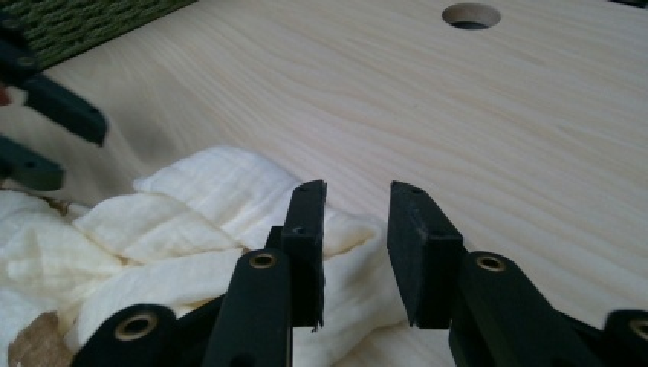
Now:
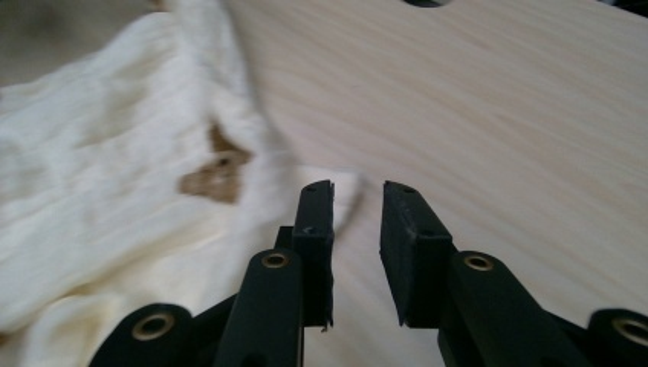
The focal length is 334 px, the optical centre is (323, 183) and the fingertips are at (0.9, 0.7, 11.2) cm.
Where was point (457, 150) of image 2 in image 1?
[523, 162]
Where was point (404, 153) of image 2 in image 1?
[469, 167]
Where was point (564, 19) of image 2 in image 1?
[620, 30]
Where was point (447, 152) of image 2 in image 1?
[512, 164]
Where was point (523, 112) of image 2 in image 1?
[588, 123]
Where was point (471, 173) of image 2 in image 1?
[541, 184]
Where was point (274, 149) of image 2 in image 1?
[342, 166]
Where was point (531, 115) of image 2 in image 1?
[597, 126]
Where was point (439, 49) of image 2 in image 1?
[492, 68]
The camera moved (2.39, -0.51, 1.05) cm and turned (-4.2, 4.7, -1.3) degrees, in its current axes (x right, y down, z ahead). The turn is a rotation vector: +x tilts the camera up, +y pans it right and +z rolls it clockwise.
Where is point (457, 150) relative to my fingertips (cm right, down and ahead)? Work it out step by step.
Match in image 1: (523, 162)
Lens distortion: small
Without the rotation = (523, 162) rotated by (4.2, -4.7, 1.3) degrees = (489, 143)
Parallax in x = 489 - 457 = 32 px
Pixels from centre = 489 - 323 = 166 px
Depth = (focal length × move right - pixels from centre × move ahead) / parallax = (334 × 2.39 - 166 × 1.05) / 32 = (798.26 - 174.3) / 32 = 623.96 / 32 = 19.5 cm
Right of the camera = (x - centre x) × depth / focal length = (457 - 323) × 19.5 / 334 = 7.8 cm
Down from the camera = (y - centre y) × depth / focal length = (150 - 183) × 19.5 / 334 = -1.9 cm
Offset = (right, down, depth) - fingertips = (7.8, -1.9, 19.5) - (0.9, 0.7, 11.2) = (6.9, -2.6, 8.3) cm
Between the fingers? no
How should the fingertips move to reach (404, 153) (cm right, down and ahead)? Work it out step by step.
Match in image 1: (469, 167)
Lens distortion: small
Without the rotation = (469, 167) rotated by (4.2, -4.7, 1.3) degrees = (439, 146)
Parallax in x = 439 - 404 = 35 px
Pixels from centre = 439 - 323 = 116 px
Depth = (focal length × move right - pixels from centre × move ahead) / parallax = (334 × 2.39 - 116 × 1.05) / 35 = (798.26 - 121.8) / 35 = 676.46 / 35 = 19.3 cm
Right of the camera = (x - centre x) × depth / focal length = (404 - 323) × 19.3 / 334 = 4.7 cm
Down from the camera = (y - centre y) × depth / focal length = (153 - 183) × 19.3 / 334 = -1.7 cm
Offset = (right, down, depth) - fingertips = (4.7, -1.7, 19.3) - (0.9, 0.7, 11.2) = (3.8, -2.4, 8.1) cm
Between the fingers? no
